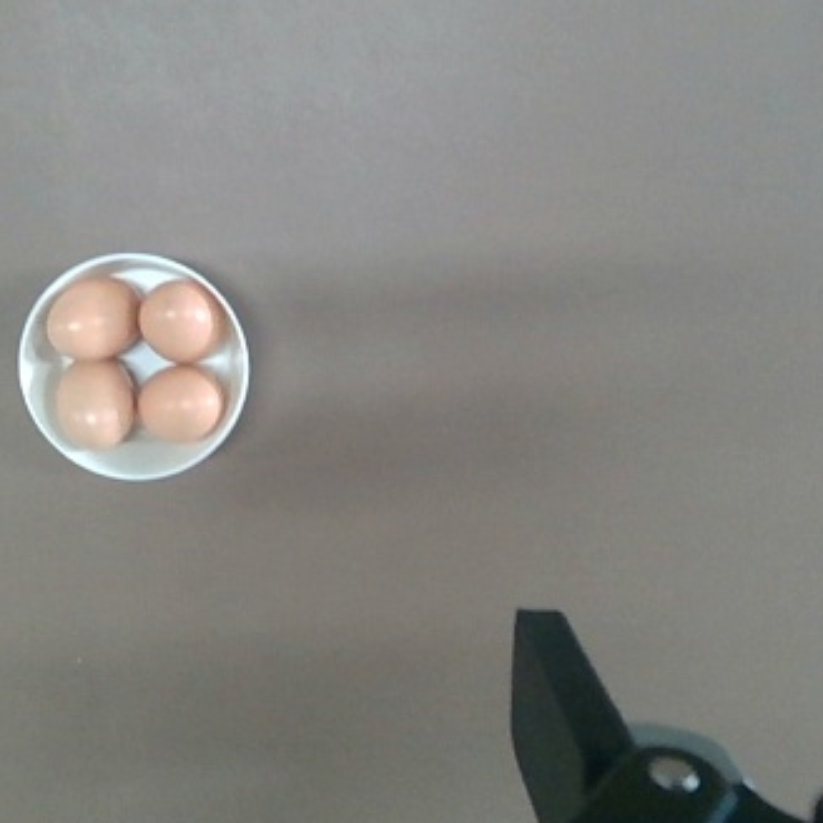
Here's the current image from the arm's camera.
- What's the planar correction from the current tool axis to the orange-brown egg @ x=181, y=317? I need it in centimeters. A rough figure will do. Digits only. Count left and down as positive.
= 5, 0
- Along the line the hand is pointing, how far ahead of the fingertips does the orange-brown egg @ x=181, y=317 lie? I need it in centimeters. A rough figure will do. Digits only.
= 33
